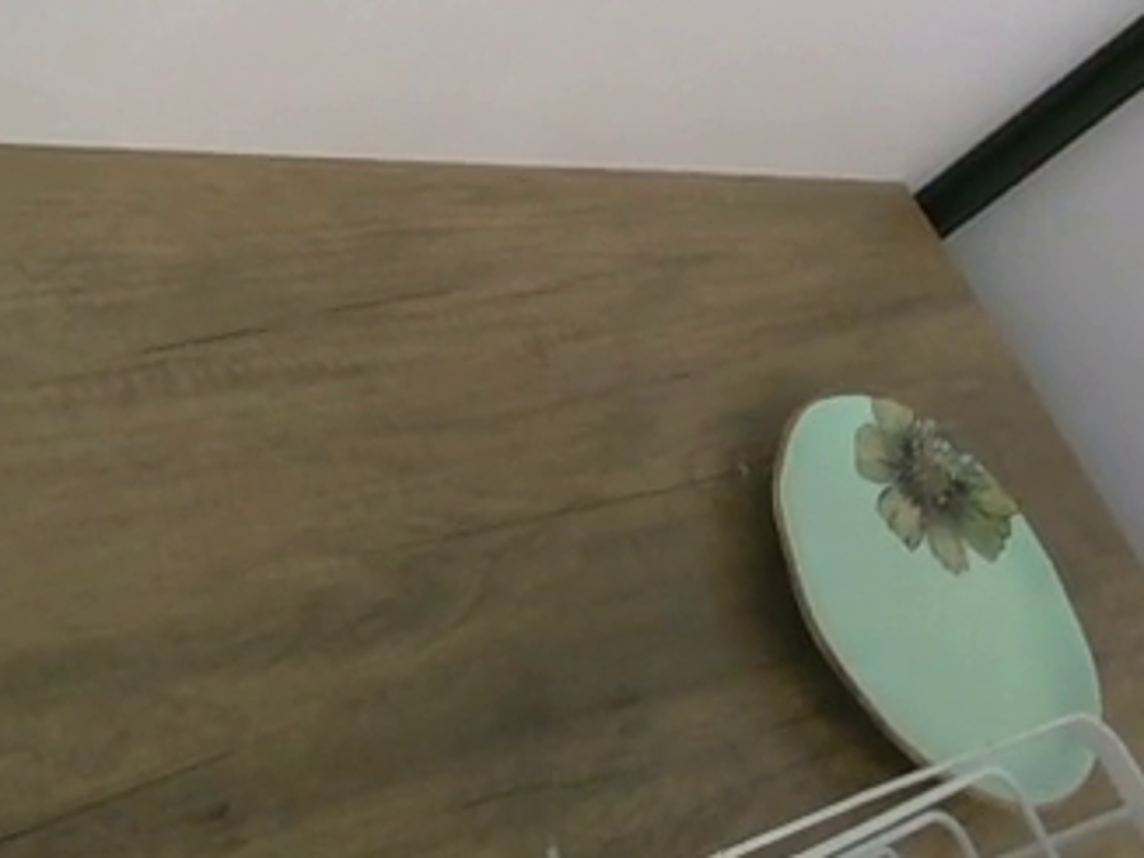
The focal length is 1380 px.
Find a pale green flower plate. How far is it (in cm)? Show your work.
Position in the image: (932, 597)
Endpoints: (844, 396), (994, 740)
Size in pixels = sqrt((994 - 844)**2 + (740 - 396)**2) = 375 px
Real size ~ 16.6 cm
Depth = focal length * real size / size in pixels = 1380 * 16.6 / 375 = 61.1 cm
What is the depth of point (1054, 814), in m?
0.605
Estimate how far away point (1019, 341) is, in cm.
89.1
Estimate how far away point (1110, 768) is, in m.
0.607
